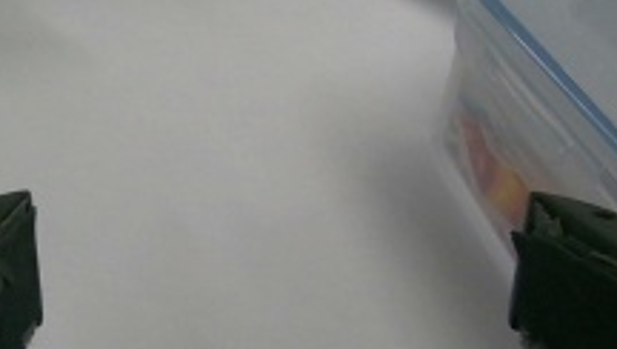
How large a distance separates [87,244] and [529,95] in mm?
145

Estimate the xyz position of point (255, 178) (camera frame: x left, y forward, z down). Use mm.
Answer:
(20, 226, 2)

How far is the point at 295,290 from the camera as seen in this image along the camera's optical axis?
0.20 m

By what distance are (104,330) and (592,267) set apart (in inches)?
5.76

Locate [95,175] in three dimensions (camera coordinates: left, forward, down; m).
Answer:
(0.079, 0.223, 0.000)

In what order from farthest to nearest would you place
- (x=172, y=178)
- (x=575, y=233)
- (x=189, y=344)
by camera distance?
(x=172, y=178) → (x=189, y=344) → (x=575, y=233)

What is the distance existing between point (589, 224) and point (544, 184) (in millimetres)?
102

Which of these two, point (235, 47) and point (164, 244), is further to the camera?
point (235, 47)

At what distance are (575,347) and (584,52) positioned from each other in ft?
0.38

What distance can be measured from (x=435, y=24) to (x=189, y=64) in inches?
4.34

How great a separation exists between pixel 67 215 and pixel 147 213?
0.094ft

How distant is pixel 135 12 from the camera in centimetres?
28.5

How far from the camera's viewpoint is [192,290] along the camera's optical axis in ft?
0.64

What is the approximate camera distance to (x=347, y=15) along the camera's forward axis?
0.29 m

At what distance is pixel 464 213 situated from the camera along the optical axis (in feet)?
0.72

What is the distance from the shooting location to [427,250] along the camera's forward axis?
21.0cm

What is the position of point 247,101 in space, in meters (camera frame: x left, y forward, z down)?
(0.025, 0.252, -0.029)

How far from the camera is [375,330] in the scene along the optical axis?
19.1 cm

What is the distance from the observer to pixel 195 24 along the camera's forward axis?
0.925 ft

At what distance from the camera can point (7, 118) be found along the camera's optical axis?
239 mm

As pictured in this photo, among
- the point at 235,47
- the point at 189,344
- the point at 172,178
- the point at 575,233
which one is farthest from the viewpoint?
the point at 235,47

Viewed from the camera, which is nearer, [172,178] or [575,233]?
[575,233]
